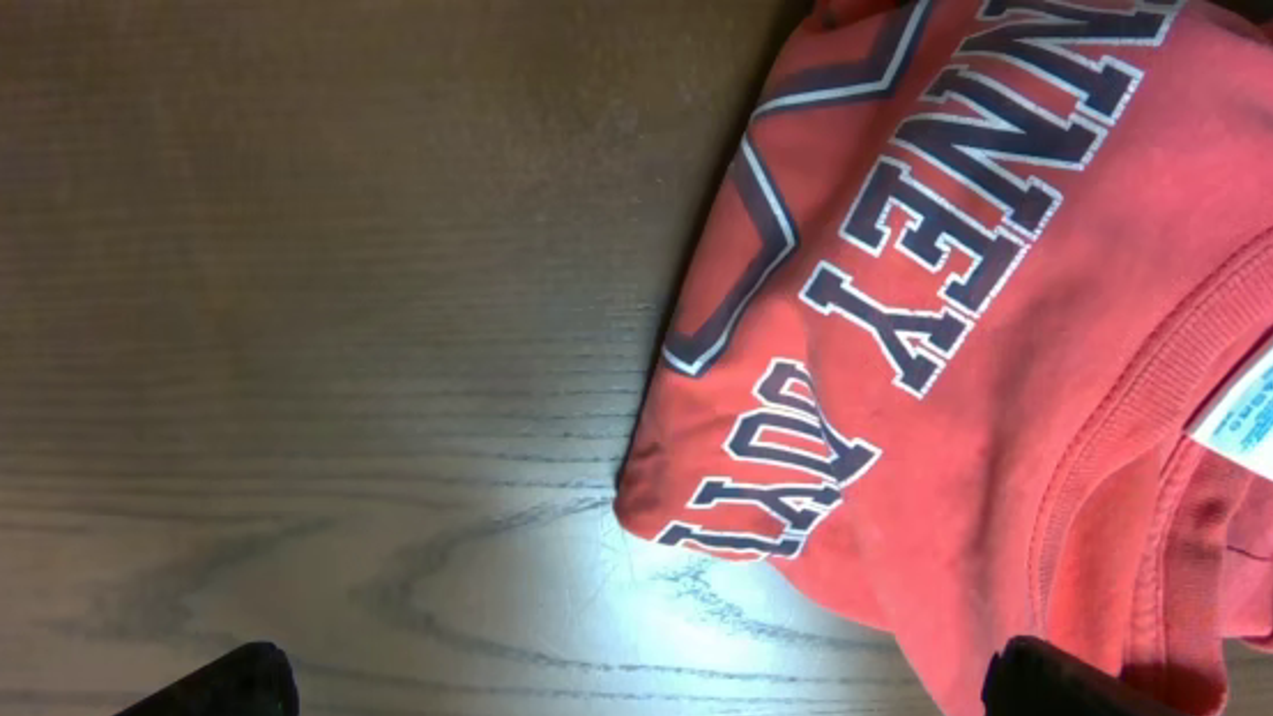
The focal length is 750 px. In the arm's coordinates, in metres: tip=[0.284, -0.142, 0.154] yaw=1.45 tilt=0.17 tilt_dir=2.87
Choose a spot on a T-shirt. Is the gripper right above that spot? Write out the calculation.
T-shirt: pixel (1043, 203)
Going straight down, the gripper lands at: (628, 374)
Gap right in the image ≈ 0.100 m
Gap up in the image ≈ 0.058 m
Image right, in the arm's axes = (cos(yaw), sin(yaw)) = (cos(1.45), sin(1.45)) = (0.121, 0.993)
Image up, in the arm's axes = (-sin(yaw), cos(yaw)) = (-0.993, 0.121)
Move = gap right × image right + gap up × image up = 0.100 × (0.121, 0.993) + 0.058 × (-0.993, 0.121) = (-0.045, 0.106) m
Goal = tip + move = (0.284, -0.142) + (-0.045, 0.106) = (0.239, -0.036) m
Distance to move = √((-0.045)² + 0.106²) = 0.115 m
Lined up (within 0.02 m)? 0.115 ≥ 0.02, so no
